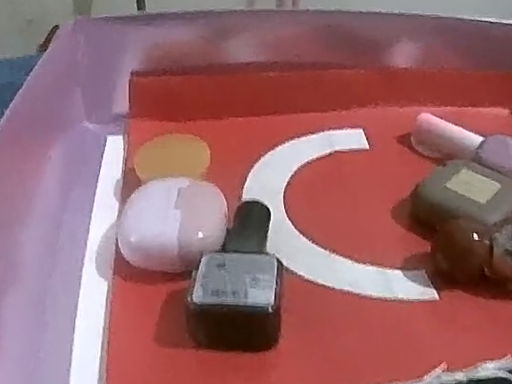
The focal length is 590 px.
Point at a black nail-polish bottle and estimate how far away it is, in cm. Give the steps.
Location: (236, 281)
Endpoints: (193, 273), (281, 277)
Size in pixels = √((281 - 193)² + (277 - 273)²) = 88 px
True size ≈ 3.2 cm
Depth = focal length × true size / size in pixels = 590 × 3.2 / 88 = 21.5 cm
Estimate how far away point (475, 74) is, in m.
0.36
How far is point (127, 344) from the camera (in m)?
0.21
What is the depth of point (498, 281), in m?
0.26
